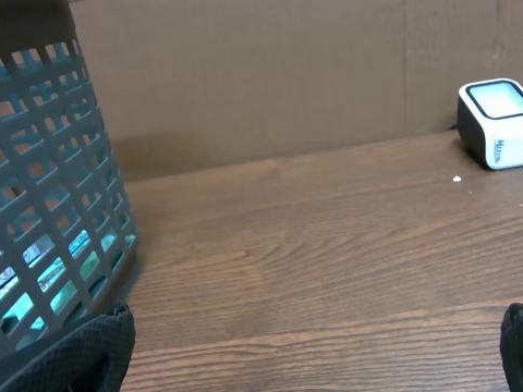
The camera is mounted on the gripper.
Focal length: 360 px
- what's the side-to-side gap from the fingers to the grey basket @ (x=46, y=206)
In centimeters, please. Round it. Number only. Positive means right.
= -21
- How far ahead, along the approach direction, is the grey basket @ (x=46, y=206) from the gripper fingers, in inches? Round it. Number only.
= 7
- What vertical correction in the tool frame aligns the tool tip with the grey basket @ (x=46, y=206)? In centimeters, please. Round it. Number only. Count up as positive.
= -5
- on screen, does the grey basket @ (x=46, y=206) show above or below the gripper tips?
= above
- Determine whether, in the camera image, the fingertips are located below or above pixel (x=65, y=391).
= above
